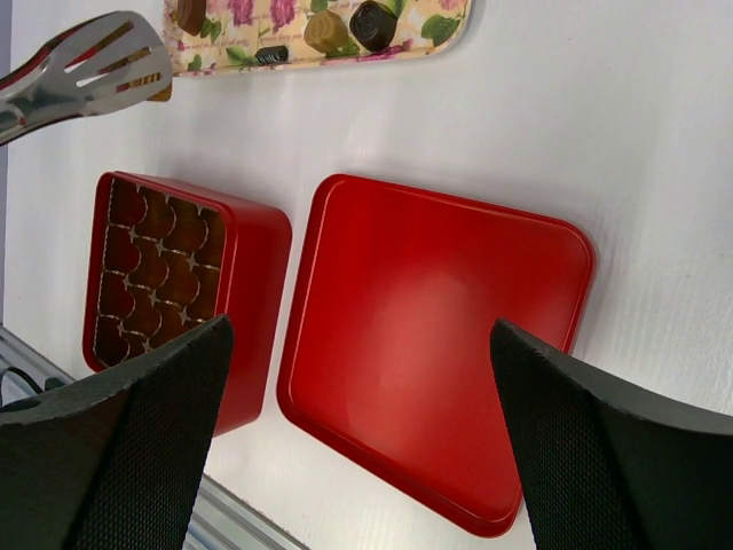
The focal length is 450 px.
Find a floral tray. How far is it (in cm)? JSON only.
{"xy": [241, 28], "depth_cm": 35.8}
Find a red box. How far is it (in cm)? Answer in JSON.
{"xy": [164, 275], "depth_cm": 36.3}
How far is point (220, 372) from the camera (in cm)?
13.7
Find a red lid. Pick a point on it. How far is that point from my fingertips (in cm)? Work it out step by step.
Where the fingertips would meet: pixel (359, 328), depth: about 14.9 cm
Red lid: pixel (410, 272), depth: about 28.5 cm
Ahead = object depth - fingertip depth = 28.5 - 14.9 = 13.6 cm
Right of the fingertips: about 3.0 cm
Down from the fingertips: about -1.9 cm
Distance = sqrt(ahead^2 + right^2 + down^2) = sqrt(13.6^2 + 3.0^2 + (-1.9)^2) = 14.1 cm
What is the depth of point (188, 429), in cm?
11.3
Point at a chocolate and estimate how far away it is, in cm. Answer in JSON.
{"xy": [372, 23], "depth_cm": 27.6}
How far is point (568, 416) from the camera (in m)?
0.090
